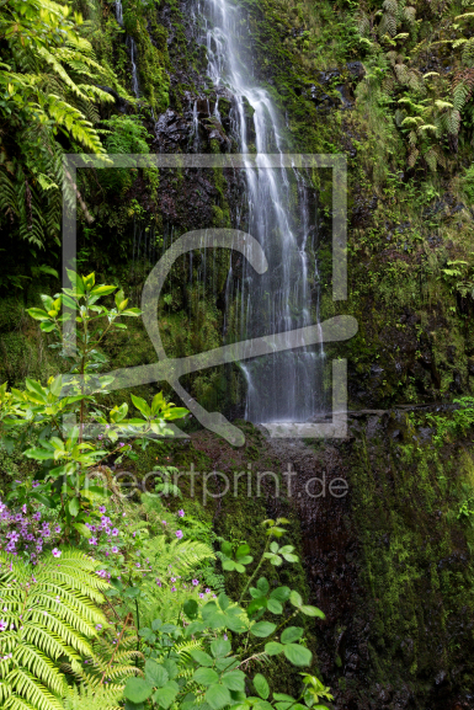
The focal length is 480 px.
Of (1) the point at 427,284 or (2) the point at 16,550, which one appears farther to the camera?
(1) the point at 427,284

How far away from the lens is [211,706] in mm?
1235

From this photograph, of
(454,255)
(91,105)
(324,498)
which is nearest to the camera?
(91,105)

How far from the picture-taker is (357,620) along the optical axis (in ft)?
16.3

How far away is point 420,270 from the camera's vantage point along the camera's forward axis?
743 centimetres

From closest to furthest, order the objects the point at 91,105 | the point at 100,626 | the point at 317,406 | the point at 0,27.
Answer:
the point at 100,626 < the point at 0,27 < the point at 91,105 < the point at 317,406

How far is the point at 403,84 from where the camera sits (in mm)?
8054

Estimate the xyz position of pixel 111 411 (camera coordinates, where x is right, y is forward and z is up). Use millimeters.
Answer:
(-512, 1913, -225)

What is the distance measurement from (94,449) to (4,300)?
8.86ft

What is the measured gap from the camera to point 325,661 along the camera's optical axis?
15.0 feet

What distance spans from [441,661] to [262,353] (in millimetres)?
3864

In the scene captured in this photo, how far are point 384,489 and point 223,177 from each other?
13.9ft

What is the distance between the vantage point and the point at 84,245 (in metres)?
4.72

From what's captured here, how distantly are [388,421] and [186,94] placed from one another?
193 inches

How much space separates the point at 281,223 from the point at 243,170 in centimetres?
88

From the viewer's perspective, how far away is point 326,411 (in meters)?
6.47

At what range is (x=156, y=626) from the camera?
1.68 metres

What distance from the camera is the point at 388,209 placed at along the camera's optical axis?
7.53m

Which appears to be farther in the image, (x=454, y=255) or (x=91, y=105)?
(x=454, y=255)

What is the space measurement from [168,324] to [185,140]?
7.46 feet

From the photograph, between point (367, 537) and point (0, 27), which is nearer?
point (0, 27)

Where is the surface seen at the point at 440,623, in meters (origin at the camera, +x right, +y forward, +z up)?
(2.25, 5.67, -2.97)

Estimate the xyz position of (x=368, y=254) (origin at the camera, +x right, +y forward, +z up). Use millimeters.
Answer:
(1966, 7250, 1540)
